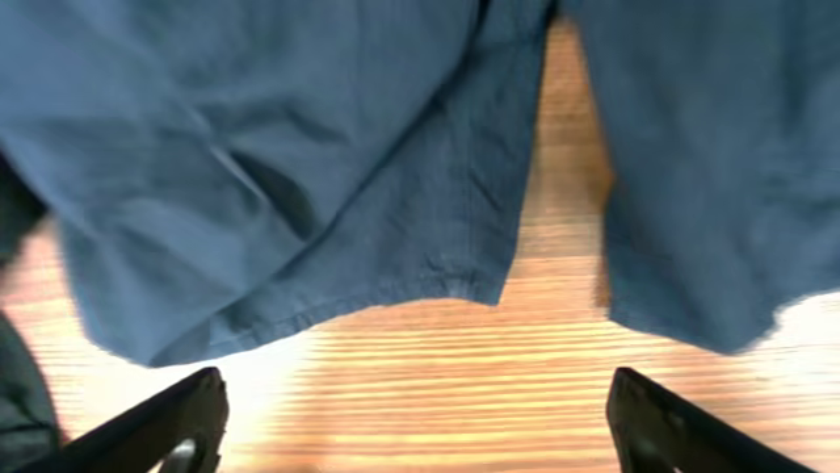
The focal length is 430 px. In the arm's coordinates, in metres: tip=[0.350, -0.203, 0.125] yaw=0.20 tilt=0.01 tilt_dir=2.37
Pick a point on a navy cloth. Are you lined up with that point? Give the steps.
Navy cloth: pixel (267, 149)
Going straight down, the gripper lands at: (421, 187)
Offset right in the picture ≈ -0.071 m
Offset up in the picture ≈ 0.024 m
Picture right, in the arm's axes = (cos(yaw), sin(yaw)) = (cos(0.20), sin(0.20)) = (0.980, 0.199)
Picture up, in the arm's axes = (-sin(yaw), cos(yaw)) = (-0.199, 0.980)
Move = offset right * picture right + offset up * picture up = -0.071 * (0.980, 0.199) + 0.024 * (-0.199, 0.980) = (-0.074, 0.009) m
New position = tip + move = (0.350, -0.203) + (-0.074, 0.009) = (0.276, -0.194) m
Distance to move = sqrt((-0.074)^2 + 0.009^2) = 0.075 m
Lined up (within 0.02 m)? 0.075 >= 0.02, so no
